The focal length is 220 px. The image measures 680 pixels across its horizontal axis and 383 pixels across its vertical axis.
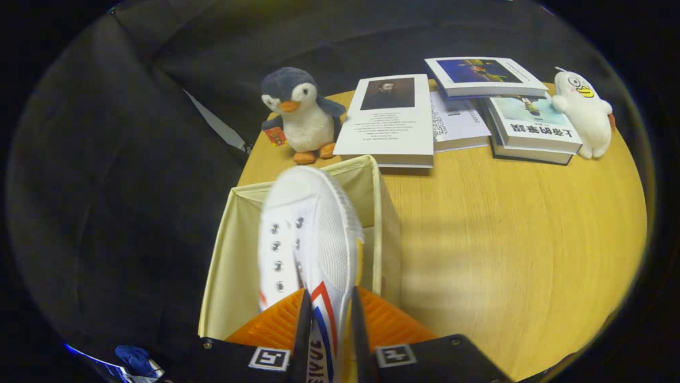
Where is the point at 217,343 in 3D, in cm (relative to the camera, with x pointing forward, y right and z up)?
(5.7, -4.8, -6.7)

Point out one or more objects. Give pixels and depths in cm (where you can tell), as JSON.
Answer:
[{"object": "white canvas sneaker", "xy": [309, 238]}, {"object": "white plush duck", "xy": [583, 112]}, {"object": "plush penguin", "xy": [301, 116], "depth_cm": 39.8}, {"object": "round wooden table", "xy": [498, 257], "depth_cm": 25.2}, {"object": "open cream fabric storage box", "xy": [227, 265], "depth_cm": 25.5}]

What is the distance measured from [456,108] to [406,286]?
1.313ft

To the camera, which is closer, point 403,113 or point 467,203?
point 467,203

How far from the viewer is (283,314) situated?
98 mm

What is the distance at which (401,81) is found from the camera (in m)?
0.444

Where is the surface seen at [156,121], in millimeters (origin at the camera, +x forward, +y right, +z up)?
(595, -699, 332)

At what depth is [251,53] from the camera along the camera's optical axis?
557 millimetres

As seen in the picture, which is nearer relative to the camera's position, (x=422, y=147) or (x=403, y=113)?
(x=422, y=147)

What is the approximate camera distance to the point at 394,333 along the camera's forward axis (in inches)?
3.08

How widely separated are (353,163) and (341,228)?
0.098 meters

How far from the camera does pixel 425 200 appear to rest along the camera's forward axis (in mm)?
354

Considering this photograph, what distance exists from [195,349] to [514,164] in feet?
1.556

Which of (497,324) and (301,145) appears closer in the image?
(497,324)

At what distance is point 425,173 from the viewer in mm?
382

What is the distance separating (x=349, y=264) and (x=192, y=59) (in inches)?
36.48

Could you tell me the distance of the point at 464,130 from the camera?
0.355 m

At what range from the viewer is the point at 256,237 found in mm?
316
